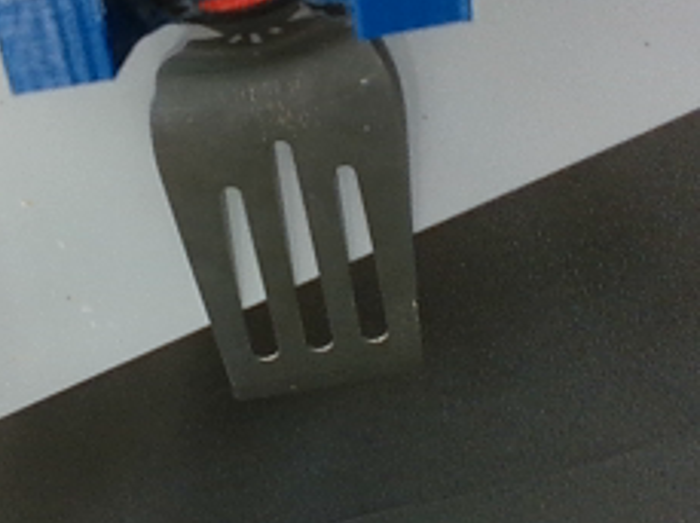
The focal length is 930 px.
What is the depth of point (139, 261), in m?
0.179
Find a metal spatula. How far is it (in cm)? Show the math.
Pixel: (279, 111)
Opposite edges: (179, 222), (408, 183)
Size in the image = sqrt((408 - 179)**2 + (222 - 183)**2) = 232 px
Real size ~ 4.1 cm
Depth = focal length * real size / size in the image = 930 * 4.1 / 232 = 16.4 cm
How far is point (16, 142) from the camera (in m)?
0.162
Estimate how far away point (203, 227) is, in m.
0.171
